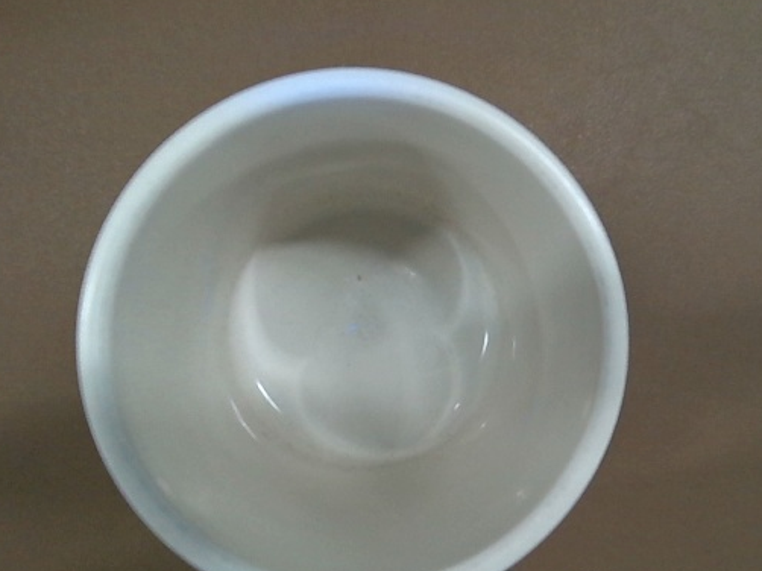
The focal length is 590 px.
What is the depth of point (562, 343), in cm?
13.4
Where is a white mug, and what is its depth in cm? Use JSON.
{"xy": [352, 319], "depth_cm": 17.5}
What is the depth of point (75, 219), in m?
0.176
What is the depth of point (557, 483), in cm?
10.8
